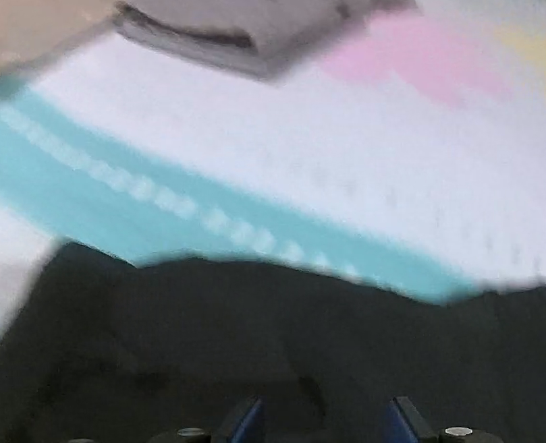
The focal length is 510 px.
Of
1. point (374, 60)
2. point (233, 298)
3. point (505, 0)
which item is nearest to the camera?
point (233, 298)

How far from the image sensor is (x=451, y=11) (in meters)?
0.61

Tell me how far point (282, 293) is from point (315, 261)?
56 millimetres

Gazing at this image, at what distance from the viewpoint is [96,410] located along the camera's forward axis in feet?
0.67

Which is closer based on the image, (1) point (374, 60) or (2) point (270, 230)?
(2) point (270, 230)

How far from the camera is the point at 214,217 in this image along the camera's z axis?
31.5 cm

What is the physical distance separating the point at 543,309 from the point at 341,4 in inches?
14.95

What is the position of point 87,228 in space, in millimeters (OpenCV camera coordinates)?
(-115, 2, 298)

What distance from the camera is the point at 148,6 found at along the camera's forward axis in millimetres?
448

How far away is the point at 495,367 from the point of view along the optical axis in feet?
0.79

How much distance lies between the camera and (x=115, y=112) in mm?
379

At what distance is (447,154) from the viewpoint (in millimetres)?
393

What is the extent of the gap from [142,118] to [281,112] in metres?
0.11

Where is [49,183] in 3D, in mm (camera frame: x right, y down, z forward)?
(-153, -30, 321)

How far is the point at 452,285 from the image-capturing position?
30.2 centimetres

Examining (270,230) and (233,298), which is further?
(270,230)

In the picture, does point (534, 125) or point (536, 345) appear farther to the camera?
point (534, 125)

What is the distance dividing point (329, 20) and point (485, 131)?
0.633ft

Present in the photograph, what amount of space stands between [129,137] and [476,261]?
261mm

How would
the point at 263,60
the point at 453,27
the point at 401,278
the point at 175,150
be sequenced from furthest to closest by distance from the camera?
the point at 453,27 → the point at 263,60 → the point at 175,150 → the point at 401,278

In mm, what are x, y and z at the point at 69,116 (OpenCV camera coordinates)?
(-161, -86, 370)

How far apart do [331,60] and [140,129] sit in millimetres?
204

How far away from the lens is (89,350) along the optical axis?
21.8 cm
